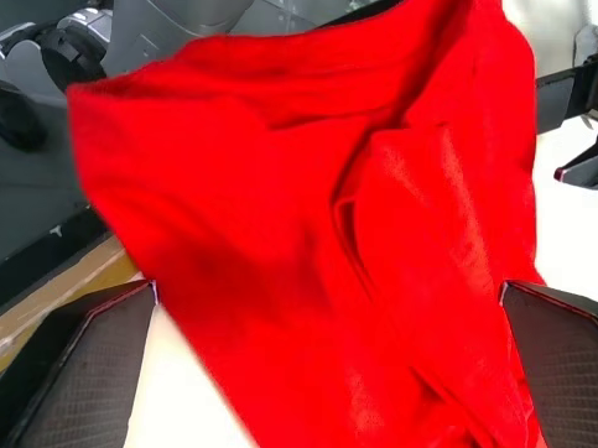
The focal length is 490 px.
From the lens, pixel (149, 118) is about 0.105 metres away.
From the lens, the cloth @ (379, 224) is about 0.131 metres away.
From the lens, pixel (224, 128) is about 0.112 metres away.
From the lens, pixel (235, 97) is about 0.118 metres away.
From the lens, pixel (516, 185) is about 0.188 metres away.
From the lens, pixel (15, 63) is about 0.551 metres away.
